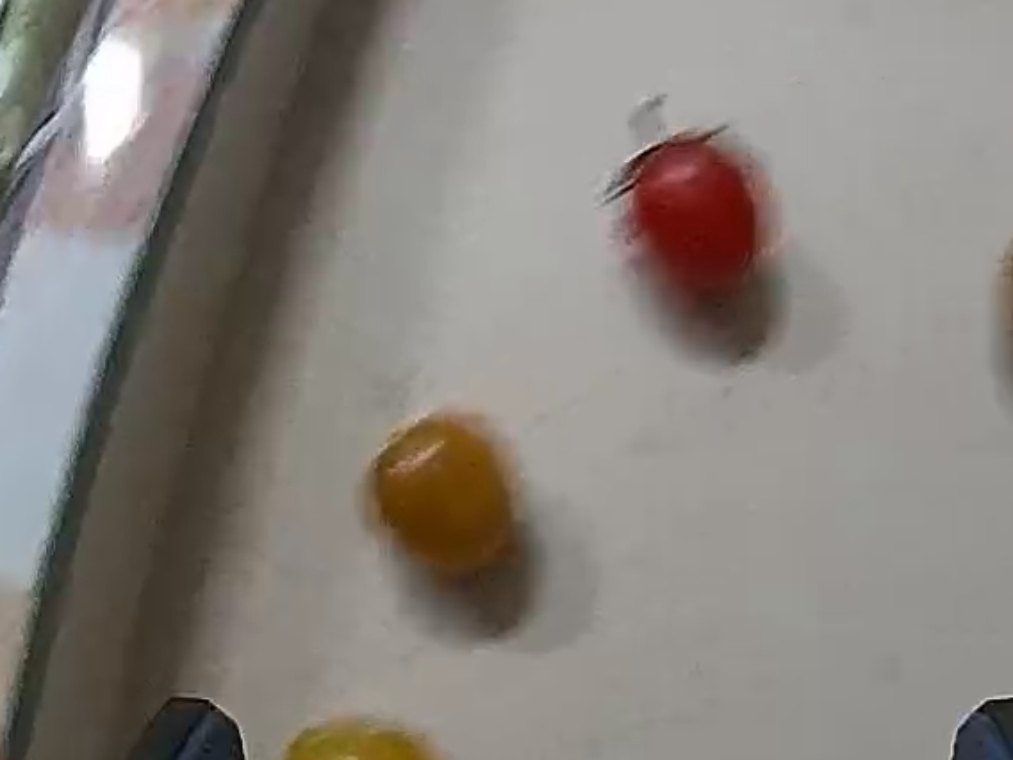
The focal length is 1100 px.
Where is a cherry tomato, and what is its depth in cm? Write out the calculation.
Position in the image: (691, 193)
Opposite edges: (658, 145), (738, 284)
Size in pixels = √((738 − 658)² + (284 − 145)²) = 160 px
Real size ≈ 2.4 cm
Distance = focal length × real size / size in pixels = 1100 × 2.4 / 160 = 16.5 cm
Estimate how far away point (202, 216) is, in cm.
15.6
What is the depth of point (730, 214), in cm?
15.8
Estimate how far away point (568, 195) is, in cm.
18.0
